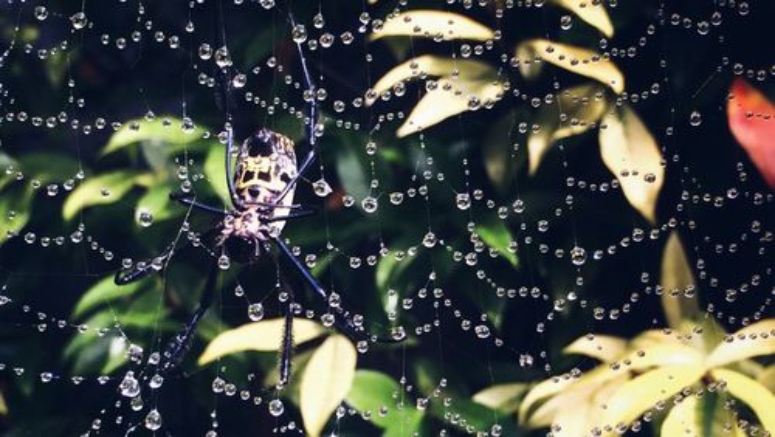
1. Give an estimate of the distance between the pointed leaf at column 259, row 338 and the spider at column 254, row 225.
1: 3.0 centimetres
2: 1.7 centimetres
1
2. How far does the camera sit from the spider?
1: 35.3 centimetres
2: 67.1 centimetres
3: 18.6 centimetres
1
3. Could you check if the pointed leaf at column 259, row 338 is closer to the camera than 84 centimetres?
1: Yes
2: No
1
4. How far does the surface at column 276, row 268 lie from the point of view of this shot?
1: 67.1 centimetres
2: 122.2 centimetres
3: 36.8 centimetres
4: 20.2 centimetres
3
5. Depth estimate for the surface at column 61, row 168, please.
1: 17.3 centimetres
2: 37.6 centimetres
2
